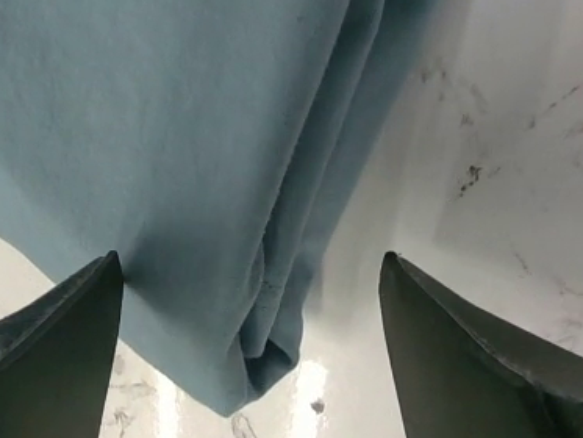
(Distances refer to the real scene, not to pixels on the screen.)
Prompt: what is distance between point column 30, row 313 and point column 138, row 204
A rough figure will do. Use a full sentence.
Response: Between point column 30, row 313 and point column 138, row 204, the distance is 6 cm.

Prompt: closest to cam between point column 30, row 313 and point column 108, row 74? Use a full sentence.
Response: The nearer to the camera, of point column 30, row 313 and point column 108, row 74, is point column 30, row 313.

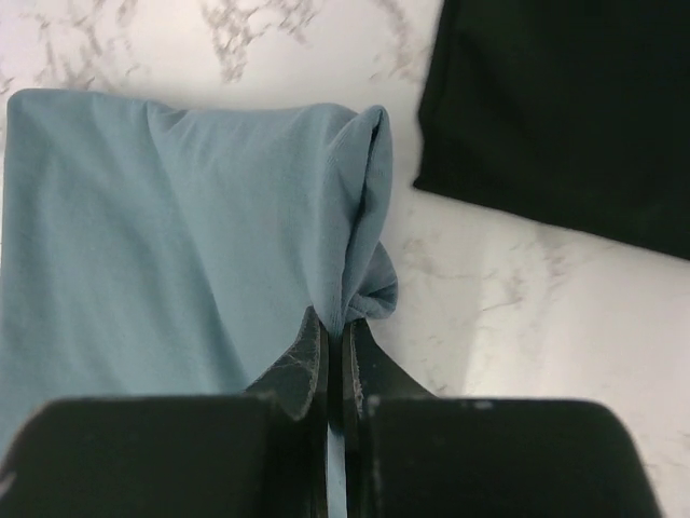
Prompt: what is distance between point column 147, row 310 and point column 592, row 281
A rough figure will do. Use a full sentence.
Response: Between point column 147, row 310 and point column 592, row 281, the distance is 27 cm.

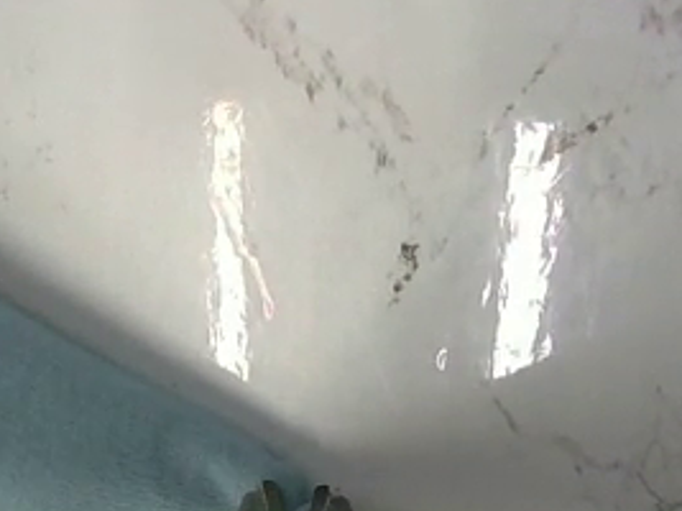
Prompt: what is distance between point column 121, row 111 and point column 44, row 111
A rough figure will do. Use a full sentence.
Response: Between point column 121, row 111 and point column 44, row 111, the distance is 2 cm.

